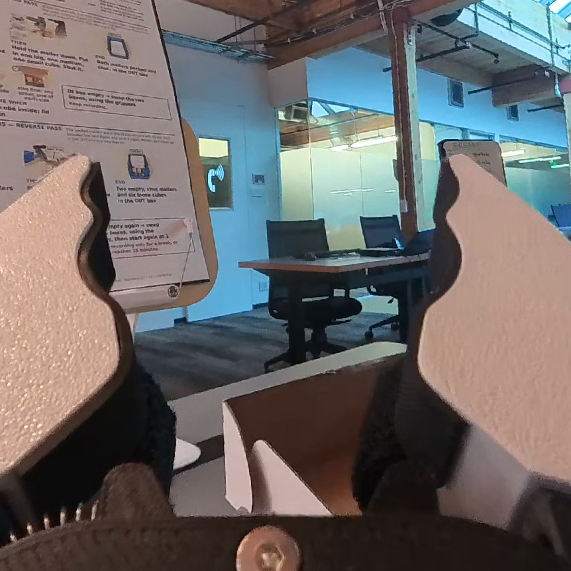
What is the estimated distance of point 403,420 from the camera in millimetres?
82

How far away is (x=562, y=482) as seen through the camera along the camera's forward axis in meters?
0.065

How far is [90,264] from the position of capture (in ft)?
0.298

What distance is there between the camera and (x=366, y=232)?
4458 mm

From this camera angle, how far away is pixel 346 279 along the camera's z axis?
9.281 ft

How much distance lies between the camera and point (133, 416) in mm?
80
